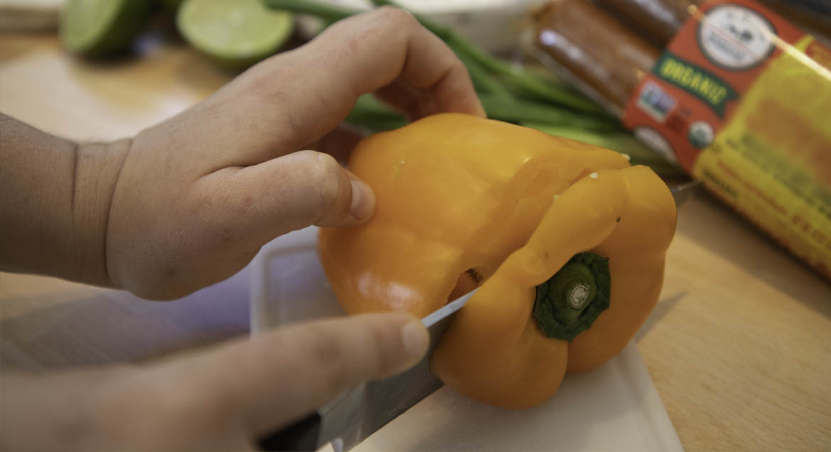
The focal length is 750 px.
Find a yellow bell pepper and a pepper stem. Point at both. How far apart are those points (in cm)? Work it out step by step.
Yellow bell pepper: at (507, 249), depth: about 21.2 cm
Pepper stem: at (573, 296), depth: about 21.1 cm
Difference in the image plane: about 2.3 cm
Depth difference = 21.2 - 21.1 = 0.1 cm
Total distance = sqrt(difference in the image plane^2 + depth difference^2) = sqrt(2.3^2 + 0.1^2) = 2.3 cm
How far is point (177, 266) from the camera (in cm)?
23.0
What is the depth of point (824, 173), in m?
0.278
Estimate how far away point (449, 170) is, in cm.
21.7
